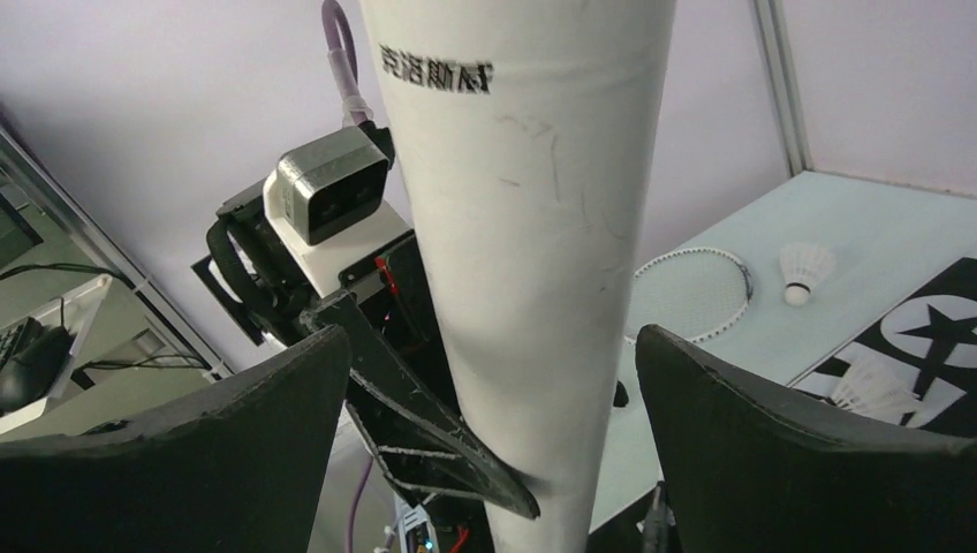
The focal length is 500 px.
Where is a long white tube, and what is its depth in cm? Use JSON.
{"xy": [520, 80], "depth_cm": 8.8}
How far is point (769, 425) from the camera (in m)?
0.077
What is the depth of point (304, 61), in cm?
64.8
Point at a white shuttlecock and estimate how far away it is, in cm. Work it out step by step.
Pixel: (809, 259)
Edges: (808, 243), (808, 298)
Apparent size = 298 − 243 = 55 px
Real size ≈ 7.0 cm
Depth = focal length × real size / apparent size = 500 × 7.0 / 55 = 63.6 cm
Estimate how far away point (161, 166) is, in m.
0.649
